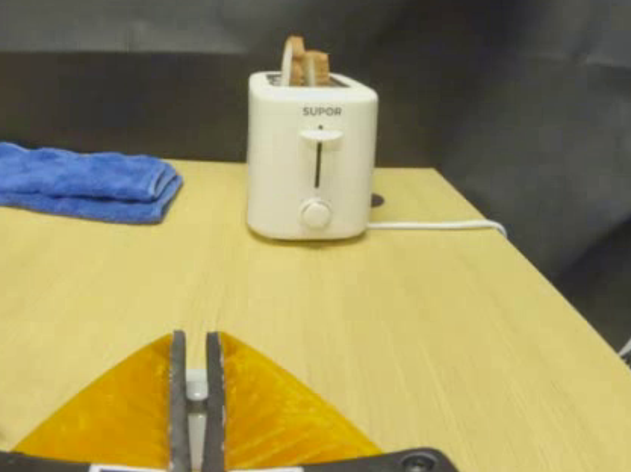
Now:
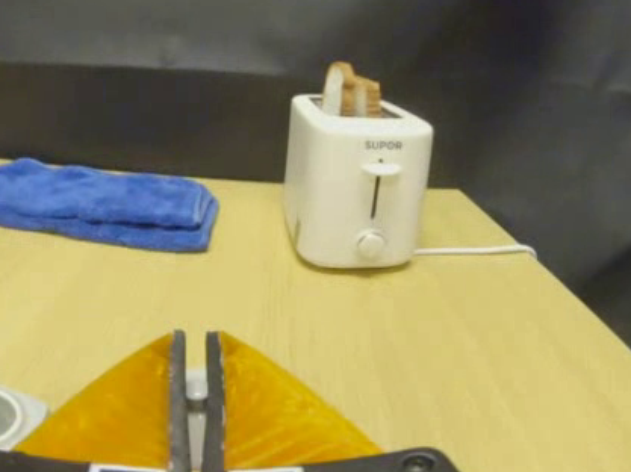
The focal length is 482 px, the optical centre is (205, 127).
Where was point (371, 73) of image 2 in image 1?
[323, 46]
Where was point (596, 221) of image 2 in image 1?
[579, 200]
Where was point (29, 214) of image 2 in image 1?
out of view
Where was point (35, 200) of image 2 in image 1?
[4, 178]
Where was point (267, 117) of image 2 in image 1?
[229, 96]
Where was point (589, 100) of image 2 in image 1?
[564, 74]
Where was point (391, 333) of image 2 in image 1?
[329, 302]
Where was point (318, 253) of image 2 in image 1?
[264, 223]
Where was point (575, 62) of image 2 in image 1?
[547, 35]
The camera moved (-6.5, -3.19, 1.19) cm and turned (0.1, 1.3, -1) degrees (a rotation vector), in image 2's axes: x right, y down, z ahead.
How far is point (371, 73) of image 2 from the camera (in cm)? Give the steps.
Same point in image 1: (323, 46)
Lens distortion: too large to triangulate
Depth by eye ≈ 63.4 cm
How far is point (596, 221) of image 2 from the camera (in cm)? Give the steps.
Same point in image 1: (579, 200)
Lens distortion: too large to triangulate
Depth by eye ≈ 56.1 cm
